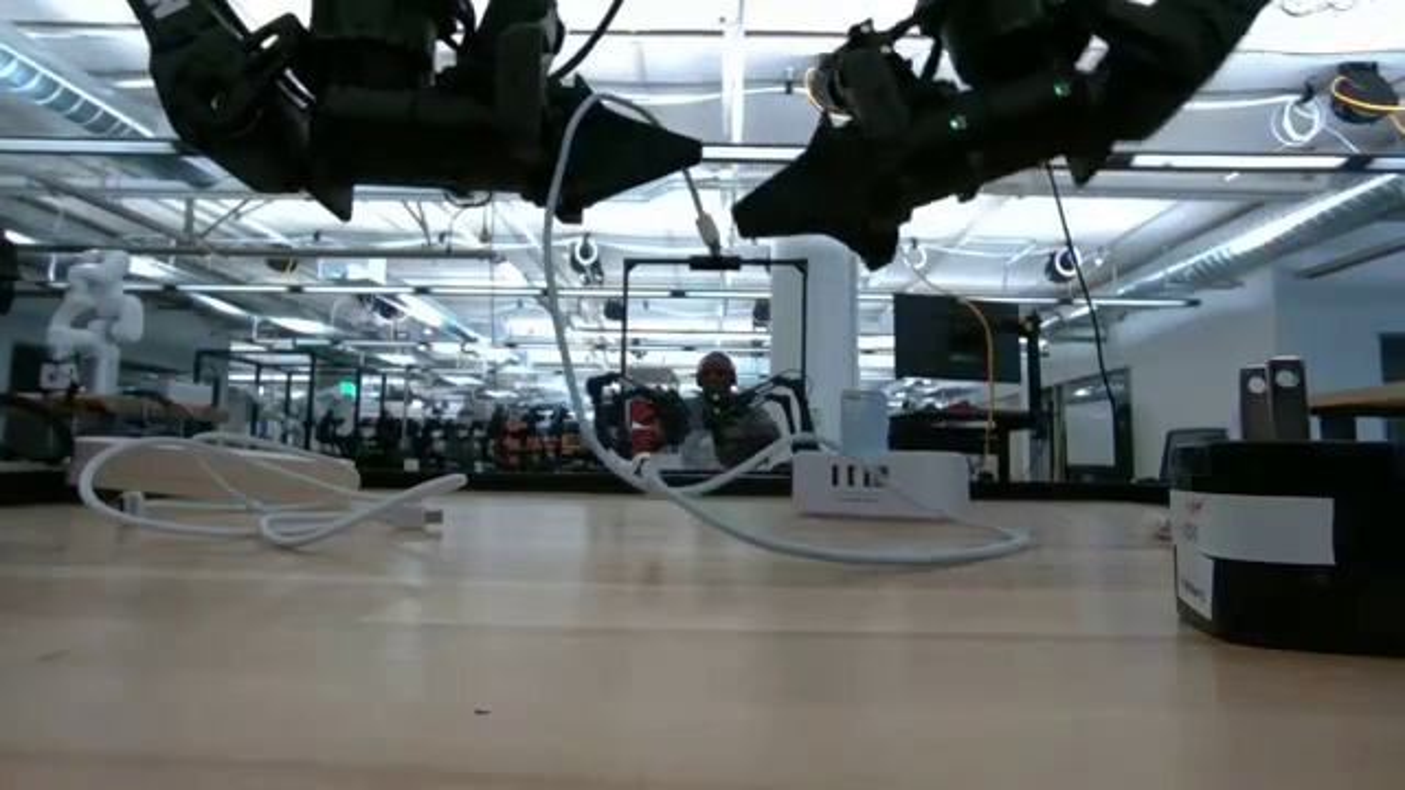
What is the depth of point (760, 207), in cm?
42.9
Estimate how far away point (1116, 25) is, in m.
0.39
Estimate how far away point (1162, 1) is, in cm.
38.5
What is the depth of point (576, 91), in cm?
37.8
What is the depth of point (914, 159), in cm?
40.9
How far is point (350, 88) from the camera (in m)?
0.39
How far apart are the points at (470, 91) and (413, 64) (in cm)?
5.8
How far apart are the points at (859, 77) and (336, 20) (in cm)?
28.5
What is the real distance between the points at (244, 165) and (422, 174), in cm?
9.5
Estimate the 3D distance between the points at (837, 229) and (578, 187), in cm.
16.5
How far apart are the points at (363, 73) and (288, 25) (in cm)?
4.5
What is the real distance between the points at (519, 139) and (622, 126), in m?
0.09
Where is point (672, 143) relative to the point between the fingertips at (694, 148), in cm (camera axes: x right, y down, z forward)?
-1.2, 0.1, -0.9
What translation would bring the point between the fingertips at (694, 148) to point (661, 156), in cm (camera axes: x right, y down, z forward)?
-1.9, 0.9, -1.0
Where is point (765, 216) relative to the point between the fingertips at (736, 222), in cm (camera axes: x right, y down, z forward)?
1.6, 0.2, -2.4
